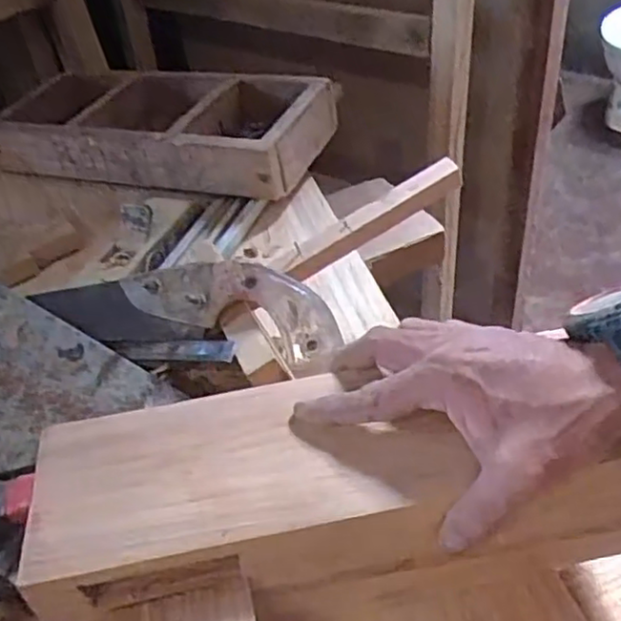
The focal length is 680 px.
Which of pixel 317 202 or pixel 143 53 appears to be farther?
pixel 143 53

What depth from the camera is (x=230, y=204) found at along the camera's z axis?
0.72 meters

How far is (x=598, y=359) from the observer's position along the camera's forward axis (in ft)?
1.08

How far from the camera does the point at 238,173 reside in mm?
682

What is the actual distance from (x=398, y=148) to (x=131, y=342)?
91.0 cm

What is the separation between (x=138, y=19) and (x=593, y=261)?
4.061 feet

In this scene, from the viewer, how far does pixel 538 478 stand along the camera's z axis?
0.32 metres

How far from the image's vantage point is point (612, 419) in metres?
0.32

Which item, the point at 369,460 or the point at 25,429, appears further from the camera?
the point at 25,429

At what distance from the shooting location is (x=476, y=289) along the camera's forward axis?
1.21 m

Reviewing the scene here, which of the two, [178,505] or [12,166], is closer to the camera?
[178,505]

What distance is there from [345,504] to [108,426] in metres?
0.15

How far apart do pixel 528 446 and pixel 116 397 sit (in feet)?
0.99

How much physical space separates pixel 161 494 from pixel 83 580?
54 mm

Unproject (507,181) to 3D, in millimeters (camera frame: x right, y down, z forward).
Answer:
(332, -218, 1140)

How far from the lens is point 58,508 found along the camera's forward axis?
0.36m

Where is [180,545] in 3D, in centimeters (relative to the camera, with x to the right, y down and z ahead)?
(-6.4, 11.6, 34.1)

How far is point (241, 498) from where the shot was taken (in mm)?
359

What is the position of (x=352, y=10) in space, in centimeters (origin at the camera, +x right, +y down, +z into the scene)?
(5.8, -41.5, 93.5)

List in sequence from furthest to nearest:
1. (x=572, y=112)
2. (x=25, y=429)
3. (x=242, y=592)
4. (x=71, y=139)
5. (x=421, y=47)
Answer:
(x=572, y=112) → (x=421, y=47) → (x=71, y=139) → (x=25, y=429) → (x=242, y=592)

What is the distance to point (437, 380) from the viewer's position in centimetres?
34.9

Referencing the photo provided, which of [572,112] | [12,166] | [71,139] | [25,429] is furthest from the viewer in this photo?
[572,112]

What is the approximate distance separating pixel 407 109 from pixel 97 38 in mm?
540
